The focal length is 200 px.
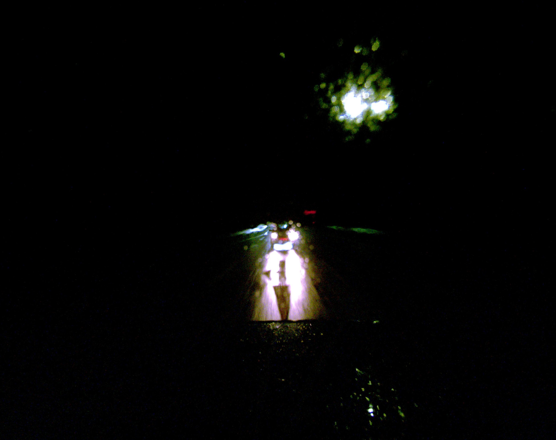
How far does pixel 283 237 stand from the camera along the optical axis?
12.8 metres

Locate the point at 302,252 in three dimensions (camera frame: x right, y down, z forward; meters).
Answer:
(1.22, 1.59, 10.25)

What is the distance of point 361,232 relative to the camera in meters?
15.6

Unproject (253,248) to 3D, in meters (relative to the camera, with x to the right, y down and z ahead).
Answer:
(-1.61, 1.66, 12.16)

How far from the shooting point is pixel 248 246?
1315 cm

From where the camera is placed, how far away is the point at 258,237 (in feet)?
65.3

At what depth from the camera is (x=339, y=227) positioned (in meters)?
21.7

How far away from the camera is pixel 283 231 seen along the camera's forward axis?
1223cm

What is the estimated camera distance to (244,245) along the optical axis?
561 inches

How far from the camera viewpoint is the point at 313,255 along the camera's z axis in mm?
9326

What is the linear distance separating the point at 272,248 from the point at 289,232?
1.89 m

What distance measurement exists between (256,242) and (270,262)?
8034 millimetres

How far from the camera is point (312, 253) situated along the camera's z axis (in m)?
9.93

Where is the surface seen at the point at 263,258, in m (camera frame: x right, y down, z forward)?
(-0.72, 1.67, 8.98)
